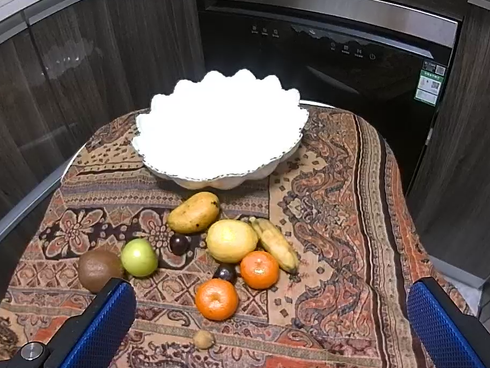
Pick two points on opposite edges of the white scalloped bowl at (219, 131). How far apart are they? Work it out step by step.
Actual size ~ 27.6 cm
Opposite edges: (139, 154), (300, 106)
Apparent size = sqrt((300 - 139)**2 + (154 - 106)**2) = 168 px
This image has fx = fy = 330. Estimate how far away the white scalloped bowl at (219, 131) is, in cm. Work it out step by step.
Depth = focal length * actual size / apparent size = 330 * 27.6 / 168 = 54.2 cm
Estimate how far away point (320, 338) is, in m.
0.34
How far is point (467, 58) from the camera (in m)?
0.47
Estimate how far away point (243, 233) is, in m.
0.40
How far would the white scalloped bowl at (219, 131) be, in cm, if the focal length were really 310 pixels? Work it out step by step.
Depth = focal length * actual size / apparent size = 310 * 27.6 / 168 = 50.9 cm
